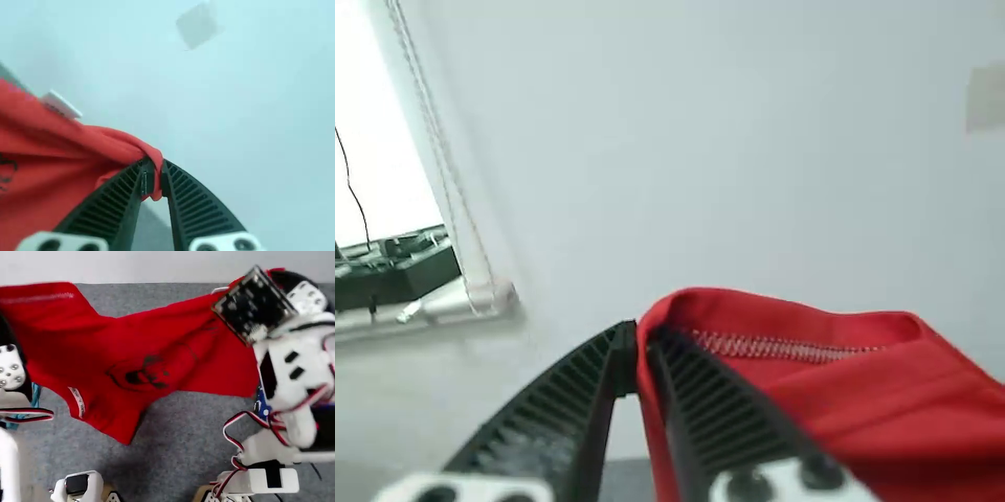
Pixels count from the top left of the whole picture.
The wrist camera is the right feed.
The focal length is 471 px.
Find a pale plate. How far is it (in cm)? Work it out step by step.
Pixel: (986, 96)
Endpoints: (984, 65), (984, 130)
Size in pixels = 130 - 65 = 65 px
Real size ≈ 6.1 cm
Depth = focal length · real size / size in pixels = 471 · 6.1 / 65 = 44.2 cm
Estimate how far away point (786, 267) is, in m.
0.543
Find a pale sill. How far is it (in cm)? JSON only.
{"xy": [429, 309], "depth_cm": 61.7}
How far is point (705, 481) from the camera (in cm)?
7.8
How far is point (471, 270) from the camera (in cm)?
60.0
